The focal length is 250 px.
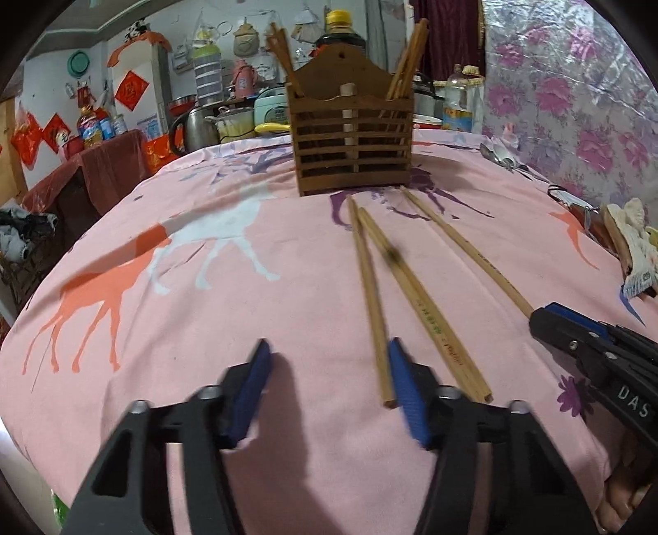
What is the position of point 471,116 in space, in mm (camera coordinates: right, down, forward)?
(477, -553, 625)

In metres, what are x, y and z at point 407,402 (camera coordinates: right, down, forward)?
(0.029, 0.046, 0.085)

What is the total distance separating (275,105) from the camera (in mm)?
747

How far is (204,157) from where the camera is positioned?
1.758 ft

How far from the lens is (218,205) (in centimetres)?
27.4

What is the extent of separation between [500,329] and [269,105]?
97.2 cm

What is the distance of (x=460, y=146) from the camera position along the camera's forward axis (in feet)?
1.739

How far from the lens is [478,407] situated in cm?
6.6

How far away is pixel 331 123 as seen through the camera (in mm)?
238

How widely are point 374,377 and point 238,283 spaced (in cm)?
11.3

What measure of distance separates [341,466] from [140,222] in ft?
1.202

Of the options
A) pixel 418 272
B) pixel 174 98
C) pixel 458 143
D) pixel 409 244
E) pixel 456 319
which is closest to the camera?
pixel 456 319

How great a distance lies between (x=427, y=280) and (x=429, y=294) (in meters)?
0.013

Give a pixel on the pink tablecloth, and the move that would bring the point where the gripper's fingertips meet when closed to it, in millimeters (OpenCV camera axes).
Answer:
(246,312), offset (-52, -15, 20)

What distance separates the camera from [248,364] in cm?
9.5

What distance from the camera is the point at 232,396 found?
7.4 centimetres

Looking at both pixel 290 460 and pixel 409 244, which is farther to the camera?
pixel 409 244

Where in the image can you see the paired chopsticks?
(423,309)

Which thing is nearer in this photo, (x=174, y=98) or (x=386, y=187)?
(x=386, y=187)
